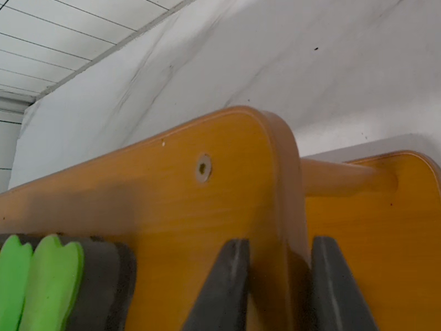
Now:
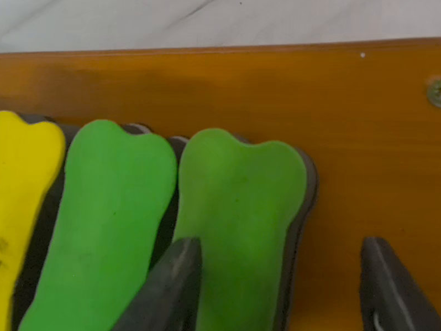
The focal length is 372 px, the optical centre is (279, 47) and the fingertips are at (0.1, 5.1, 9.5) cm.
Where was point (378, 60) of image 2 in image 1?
[172, 147]
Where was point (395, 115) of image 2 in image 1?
[178, 202]
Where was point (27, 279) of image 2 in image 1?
out of view
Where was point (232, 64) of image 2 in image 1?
[100, 171]
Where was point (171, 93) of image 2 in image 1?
[75, 203]
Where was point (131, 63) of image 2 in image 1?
[61, 183]
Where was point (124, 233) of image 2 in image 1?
[5, 328]
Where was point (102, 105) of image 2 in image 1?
[48, 219]
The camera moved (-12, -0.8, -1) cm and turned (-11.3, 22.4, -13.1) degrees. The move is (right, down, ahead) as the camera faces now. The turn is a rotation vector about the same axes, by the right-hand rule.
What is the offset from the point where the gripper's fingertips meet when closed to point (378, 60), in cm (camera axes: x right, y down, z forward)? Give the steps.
In image 1: (172, 147)
Lens distortion: small
Without the rotation = (172, 147) rotated by (11.3, -22.4, 13.1) degrees = (-26, 34)
Shift in x = -26 - 378 = -404 px
Pixels from centre = -26 - 279 = -305 px
Depth = (focal length * move right - pixels from centre * move ahead) / shift = (372 * (-12) - (-305) * (-1)) / (-404) = (-4464 - 305) / (-404) = -4769 / (-404) = 11.8 cm
Right of the camera = (x - centre x) * depth / focal length = (378 - 279) * 11.8 / 372 = 3.1 cm
Down from the camera = (y - centre y) * depth / focal length = (60 - 47) * 11.8 / 372 = 0.4 cm
From the fingertips = (right, down, depth) - fingertips = (3.1, 0.4, 11.8) - (0.1, 5.1, 9.5) = (3.0, -4.7, 2.3) cm
Would the fingertips close on that exact spot? no
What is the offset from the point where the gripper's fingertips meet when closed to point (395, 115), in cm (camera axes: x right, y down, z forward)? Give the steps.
In image 1: (178, 202)
Lens distortion: small
Without the rotation = (178, 202) rotated by (11.3, -22.4, 13.1) degrees = (-26, 97)
Shift in x = -26 - 395 = -421 px
Pixels from centre = -26 - 279 = -305 px
Depth = (focal length * move right - pixels from centre * move ahead) / shift = (372 * (-12) - (-305) * (-1)) / (-421) = (-4464 - 305) / (-421) = -4769 / (-421) = 11.3 cm
Right of the camera: about 3.6 cm
Down from the camera: about 1.9 cm
From the fingertips = (right, down, depth) - fingertips = (3.6, 1.9, 11.3) - (0.1, 5.1, 9.5) = (3.5, -3.2, 1.8) cm
Would the fingertips close on that exact spot? no
